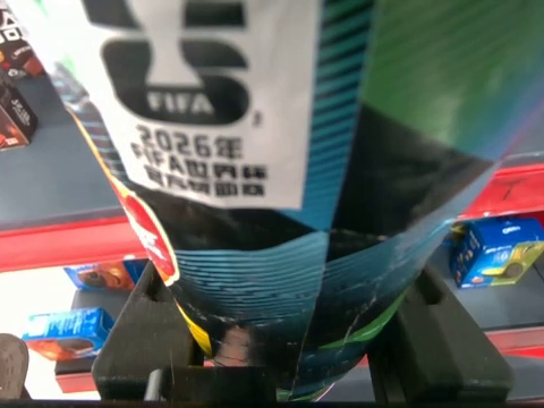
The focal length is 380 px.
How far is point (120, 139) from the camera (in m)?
0.042
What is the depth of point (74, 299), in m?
0.693
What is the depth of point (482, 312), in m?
0.617
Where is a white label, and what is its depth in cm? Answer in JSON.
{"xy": [196, 77], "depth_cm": 3.4}
